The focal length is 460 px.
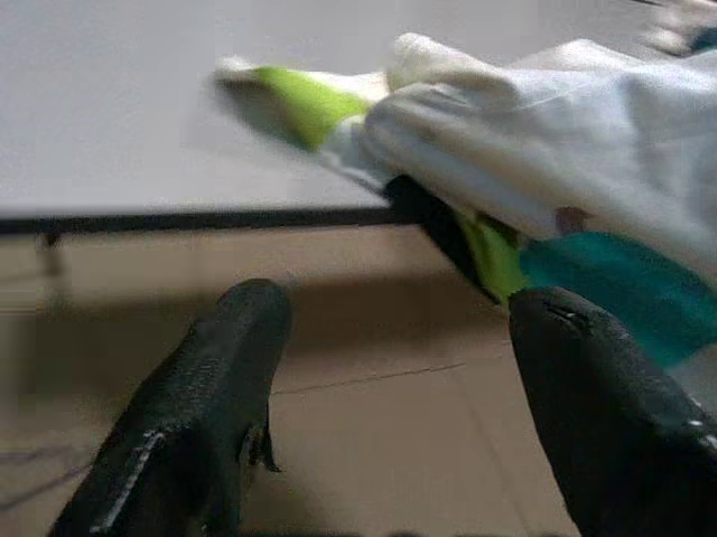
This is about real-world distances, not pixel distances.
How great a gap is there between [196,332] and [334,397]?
832 mm

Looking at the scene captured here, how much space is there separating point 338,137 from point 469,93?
0.072 meters

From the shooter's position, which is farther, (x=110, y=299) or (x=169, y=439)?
(x=110, y=299)

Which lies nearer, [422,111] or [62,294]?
[422,111]

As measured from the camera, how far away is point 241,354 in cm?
7.0

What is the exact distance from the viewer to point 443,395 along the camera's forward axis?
918 mm

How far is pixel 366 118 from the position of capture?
23.9 cm

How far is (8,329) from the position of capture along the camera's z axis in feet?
2.781

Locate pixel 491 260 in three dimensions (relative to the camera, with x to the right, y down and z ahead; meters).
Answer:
(0.063, -0.004, 0.222)

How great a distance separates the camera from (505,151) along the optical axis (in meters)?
0.199

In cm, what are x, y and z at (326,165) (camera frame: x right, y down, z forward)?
(-2.0, -5.7, 25.1)

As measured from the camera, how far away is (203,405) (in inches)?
2.32

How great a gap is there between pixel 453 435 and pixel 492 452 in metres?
0.082

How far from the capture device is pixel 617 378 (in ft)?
0.208

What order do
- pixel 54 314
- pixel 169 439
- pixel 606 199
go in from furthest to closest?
1. pixel 54 314
2. pixel 606 199
3. pixel 169 439

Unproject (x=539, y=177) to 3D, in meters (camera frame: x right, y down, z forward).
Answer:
(0.075, -0.038, 0.193)

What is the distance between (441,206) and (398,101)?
59 millimetres

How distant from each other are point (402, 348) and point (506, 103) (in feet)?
2.611

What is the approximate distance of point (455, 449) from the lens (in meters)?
0.865

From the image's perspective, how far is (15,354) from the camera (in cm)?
83.6

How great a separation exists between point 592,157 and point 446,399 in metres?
0.793

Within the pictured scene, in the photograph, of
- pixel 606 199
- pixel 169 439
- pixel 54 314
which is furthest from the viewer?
pixel 54 314
